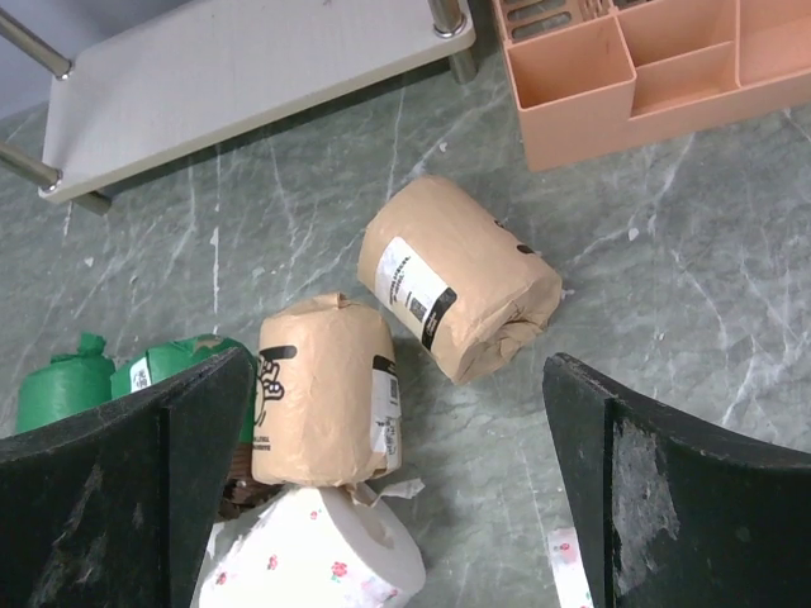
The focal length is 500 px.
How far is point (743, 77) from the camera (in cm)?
40.6
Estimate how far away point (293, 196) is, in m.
0.522
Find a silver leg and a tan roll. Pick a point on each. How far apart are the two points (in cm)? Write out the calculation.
Silver leg: at (23, 37), depth ≈ 55.0 cm
Tan roll: at (469, 288), depth ≈ 32.4 cm
Difference across the image ≈ 55.1 cm
Depth difference = 55.0 - 32.4 = 22.6 cm
Total distance = √(difference across the image² + depth difference²) = √(55.1² + 22.6²) = 59.6 cm
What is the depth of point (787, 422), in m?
0.337
